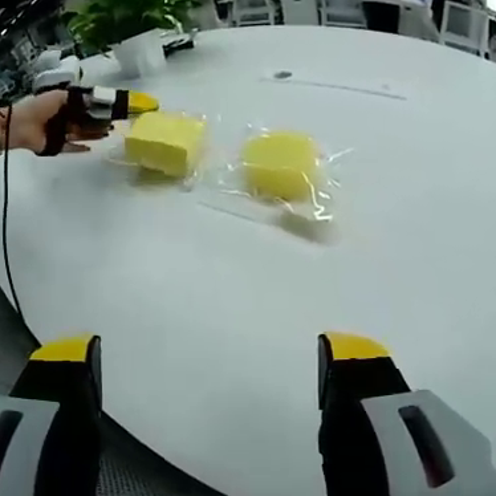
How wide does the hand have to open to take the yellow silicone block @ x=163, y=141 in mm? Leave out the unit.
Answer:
95
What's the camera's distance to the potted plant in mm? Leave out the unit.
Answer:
574
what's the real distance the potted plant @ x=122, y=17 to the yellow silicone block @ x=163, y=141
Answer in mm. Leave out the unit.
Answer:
515
